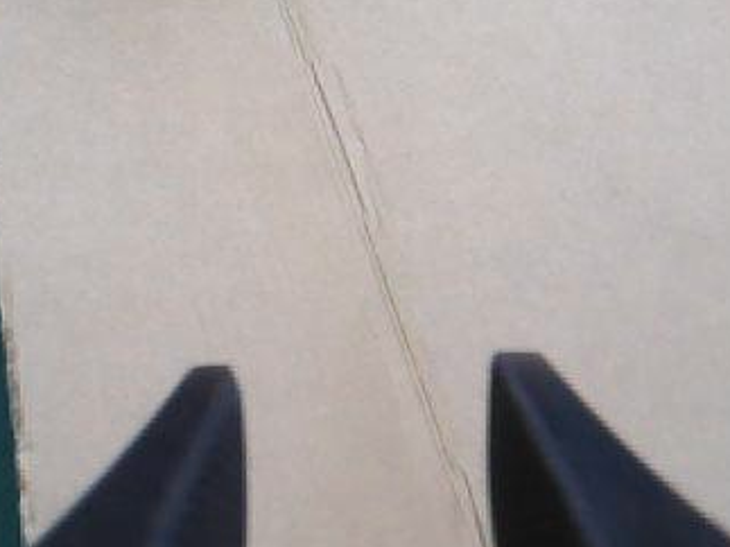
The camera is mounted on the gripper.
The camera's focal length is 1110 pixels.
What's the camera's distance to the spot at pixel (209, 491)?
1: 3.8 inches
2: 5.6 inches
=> 1
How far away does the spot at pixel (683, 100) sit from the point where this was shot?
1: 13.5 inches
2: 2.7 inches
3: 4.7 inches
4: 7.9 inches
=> 1
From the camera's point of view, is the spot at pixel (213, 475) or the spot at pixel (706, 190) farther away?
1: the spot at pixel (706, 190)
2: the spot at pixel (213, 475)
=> 1
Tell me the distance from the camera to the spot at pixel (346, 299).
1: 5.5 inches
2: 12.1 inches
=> 2
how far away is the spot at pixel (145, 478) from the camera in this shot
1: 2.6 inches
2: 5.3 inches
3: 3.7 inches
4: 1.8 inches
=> 3
